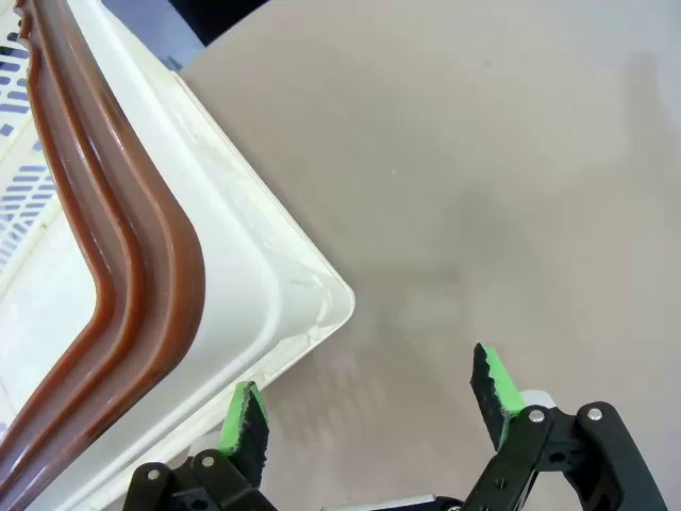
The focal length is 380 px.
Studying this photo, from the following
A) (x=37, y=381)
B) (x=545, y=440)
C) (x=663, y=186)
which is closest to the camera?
(x=545, y=440)

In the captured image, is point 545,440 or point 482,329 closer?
point 545,440

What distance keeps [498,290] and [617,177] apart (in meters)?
0.132

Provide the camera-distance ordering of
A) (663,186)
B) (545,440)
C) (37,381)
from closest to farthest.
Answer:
(545,440), (663,186), (37,381)

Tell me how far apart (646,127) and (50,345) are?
557mm

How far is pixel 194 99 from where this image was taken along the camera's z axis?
27.5cm

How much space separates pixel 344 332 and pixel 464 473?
127 mm

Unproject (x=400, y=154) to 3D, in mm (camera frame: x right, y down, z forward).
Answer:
(36, -82, 254)

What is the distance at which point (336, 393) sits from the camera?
245mm

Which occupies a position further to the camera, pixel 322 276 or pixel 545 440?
pixel 322 276

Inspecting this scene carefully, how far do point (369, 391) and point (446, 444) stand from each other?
6.3 cm

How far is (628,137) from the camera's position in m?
0.232

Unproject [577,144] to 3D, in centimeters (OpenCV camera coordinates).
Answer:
(16.8, -9.6, 23.7)

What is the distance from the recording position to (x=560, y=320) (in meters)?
0.229

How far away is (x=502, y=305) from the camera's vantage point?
0.236m

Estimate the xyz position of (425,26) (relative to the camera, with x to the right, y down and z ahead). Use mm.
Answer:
(62, -201, 262)

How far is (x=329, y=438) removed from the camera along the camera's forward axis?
0.243 metres

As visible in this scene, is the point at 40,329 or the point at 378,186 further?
the point at 40,329

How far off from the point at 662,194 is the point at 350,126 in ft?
0.818

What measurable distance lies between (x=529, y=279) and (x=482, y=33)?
19.9 cm

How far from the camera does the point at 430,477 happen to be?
0.231m

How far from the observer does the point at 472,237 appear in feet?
0.796

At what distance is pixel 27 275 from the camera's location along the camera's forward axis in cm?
29.2
